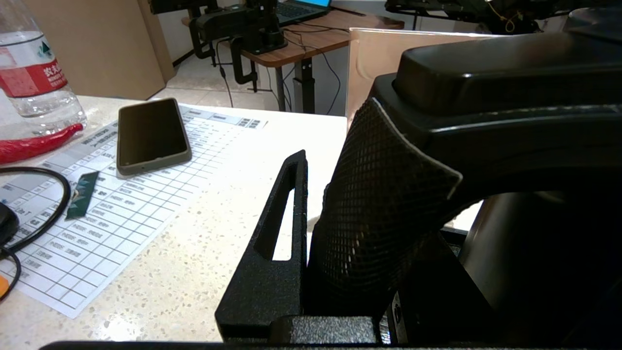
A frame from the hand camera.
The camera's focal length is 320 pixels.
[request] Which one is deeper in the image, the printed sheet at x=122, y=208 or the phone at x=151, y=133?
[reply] the phone
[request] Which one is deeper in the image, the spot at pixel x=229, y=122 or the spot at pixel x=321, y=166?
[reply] the spot at pixel x=229, y=122
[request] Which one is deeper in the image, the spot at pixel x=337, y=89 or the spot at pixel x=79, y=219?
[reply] the spot at pixel x=337, y=89
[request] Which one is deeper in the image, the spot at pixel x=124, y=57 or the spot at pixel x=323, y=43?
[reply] the spot at pixel x=124, y=57
